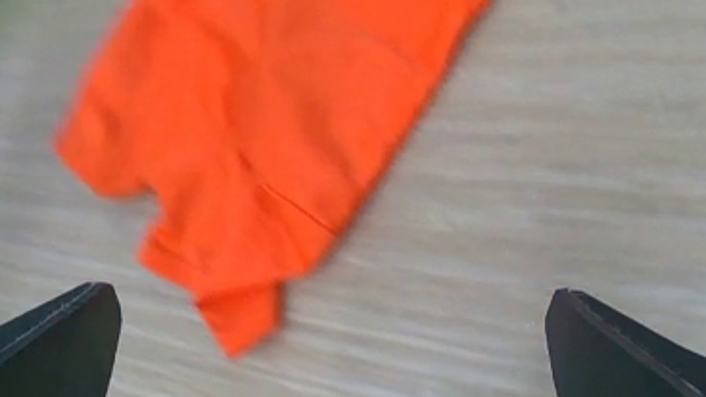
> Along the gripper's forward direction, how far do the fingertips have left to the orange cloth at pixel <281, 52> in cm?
Counting only the direction the gripper points, the orange cloth at pixel <281, 52> is ahead of the jaw tips by 24.4 centimetres.
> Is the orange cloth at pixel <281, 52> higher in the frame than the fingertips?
Yes.
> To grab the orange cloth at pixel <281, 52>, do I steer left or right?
In the photo, the orange cloth at pixel <281, 52> is found to the left of the gripper.
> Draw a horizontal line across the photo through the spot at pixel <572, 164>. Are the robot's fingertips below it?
Yes.
